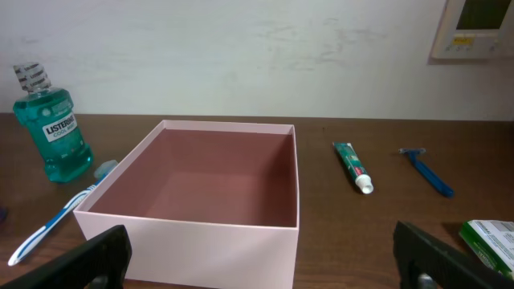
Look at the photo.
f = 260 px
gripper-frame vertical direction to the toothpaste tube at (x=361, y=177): down
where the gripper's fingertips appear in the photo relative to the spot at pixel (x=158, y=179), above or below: below
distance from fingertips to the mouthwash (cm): 40
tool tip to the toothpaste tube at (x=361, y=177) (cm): 33
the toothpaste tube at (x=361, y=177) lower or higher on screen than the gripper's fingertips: higher
